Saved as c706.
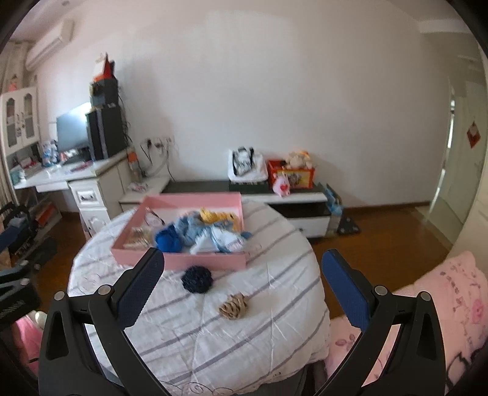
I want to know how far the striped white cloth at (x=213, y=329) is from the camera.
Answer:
7.8 inches
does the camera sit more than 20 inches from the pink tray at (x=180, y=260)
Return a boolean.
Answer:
false
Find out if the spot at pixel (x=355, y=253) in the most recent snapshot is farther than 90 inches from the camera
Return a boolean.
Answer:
false
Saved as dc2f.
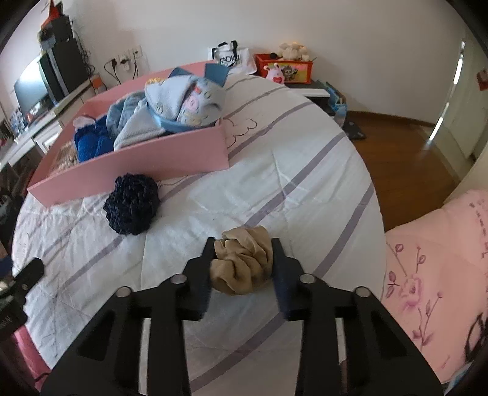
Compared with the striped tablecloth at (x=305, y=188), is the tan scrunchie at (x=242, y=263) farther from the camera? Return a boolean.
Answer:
false
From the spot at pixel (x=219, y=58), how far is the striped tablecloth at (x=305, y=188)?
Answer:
38.8 inches
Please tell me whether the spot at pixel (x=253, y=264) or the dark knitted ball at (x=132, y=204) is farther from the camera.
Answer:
the dark knitted ball at (x=132, y=204)
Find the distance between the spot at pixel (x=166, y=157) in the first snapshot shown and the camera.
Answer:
52.1 inches
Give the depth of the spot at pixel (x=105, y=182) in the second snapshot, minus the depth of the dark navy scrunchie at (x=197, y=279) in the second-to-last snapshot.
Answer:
-5.0 inches
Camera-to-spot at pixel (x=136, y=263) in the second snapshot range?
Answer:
4.1 inches
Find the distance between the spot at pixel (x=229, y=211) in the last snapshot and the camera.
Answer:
4.8 inches
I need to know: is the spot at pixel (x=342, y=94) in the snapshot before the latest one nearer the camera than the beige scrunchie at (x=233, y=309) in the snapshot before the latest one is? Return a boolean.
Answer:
false
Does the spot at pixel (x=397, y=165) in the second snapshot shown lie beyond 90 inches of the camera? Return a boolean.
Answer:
false
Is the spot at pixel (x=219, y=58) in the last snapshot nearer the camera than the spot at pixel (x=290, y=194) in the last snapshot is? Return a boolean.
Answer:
false
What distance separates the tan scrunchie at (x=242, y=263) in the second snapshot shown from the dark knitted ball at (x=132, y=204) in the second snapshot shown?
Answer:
3.3 inches
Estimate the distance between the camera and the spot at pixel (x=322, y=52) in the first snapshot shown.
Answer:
39.0 inches
